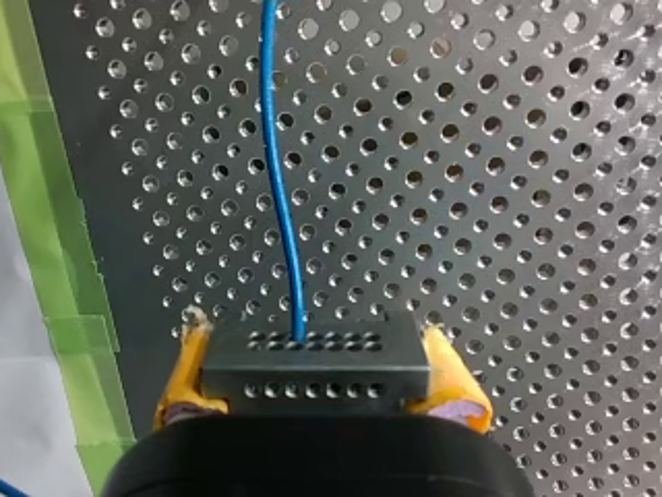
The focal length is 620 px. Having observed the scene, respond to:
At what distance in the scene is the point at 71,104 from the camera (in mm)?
325

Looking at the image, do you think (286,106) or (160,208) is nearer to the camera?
(286,106)

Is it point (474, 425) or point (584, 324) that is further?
point (584, 324)

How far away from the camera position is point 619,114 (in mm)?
305

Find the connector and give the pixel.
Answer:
(315,375)

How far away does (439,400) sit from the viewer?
0.112m

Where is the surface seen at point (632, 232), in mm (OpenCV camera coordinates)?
(152, -8, 323)

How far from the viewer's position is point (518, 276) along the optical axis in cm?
33.7

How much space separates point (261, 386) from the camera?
109mm

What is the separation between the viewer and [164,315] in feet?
1.194

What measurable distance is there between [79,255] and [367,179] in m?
0.172

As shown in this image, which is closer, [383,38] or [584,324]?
[383,38]

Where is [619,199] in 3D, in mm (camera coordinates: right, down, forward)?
(143, -24, 318)

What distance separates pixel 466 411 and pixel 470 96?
223mm

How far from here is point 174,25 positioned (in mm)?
307

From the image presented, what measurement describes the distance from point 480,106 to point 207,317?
7.37 inches

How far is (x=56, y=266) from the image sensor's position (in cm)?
35.9

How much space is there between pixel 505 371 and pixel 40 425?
11.74 inches

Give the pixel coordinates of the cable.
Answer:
[282,187]
